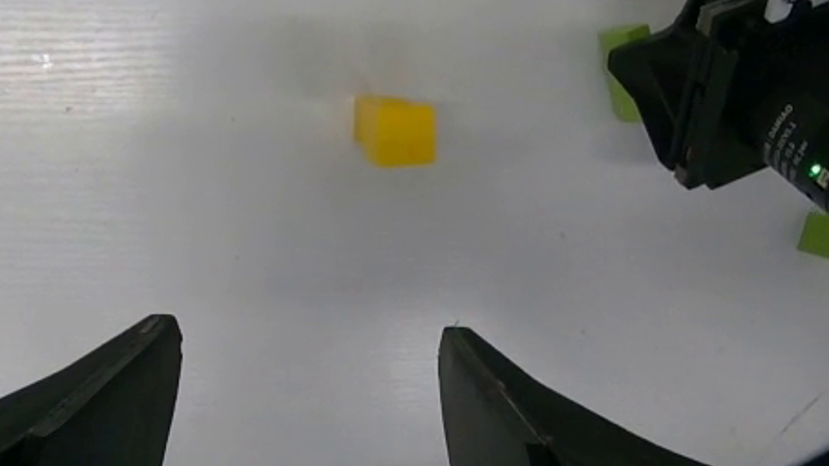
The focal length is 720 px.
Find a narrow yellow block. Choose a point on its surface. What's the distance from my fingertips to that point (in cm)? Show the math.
Where the fingertips would meet: pixel (305, 335), depth ≈ 14.9 cm
Narrow yellow block: pixel (393, 128), depth ≈ 30.3 cm
Forward = object depth − fingertip depth = 30.3 − 14.9 = 15.4 cm
Right of the fingertips ≈ 3.1 cm
Down from the fingertips ≈ -7.0 cm
Distance = √(forward² + right² + down²) = √(15.4² + 3.1² + (-7.0)²) = 17.2 cm
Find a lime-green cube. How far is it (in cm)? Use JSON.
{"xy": [822, 238], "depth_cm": 43.1}
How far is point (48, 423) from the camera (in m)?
0.089
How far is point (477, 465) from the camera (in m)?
0.107
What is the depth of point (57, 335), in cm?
36.9
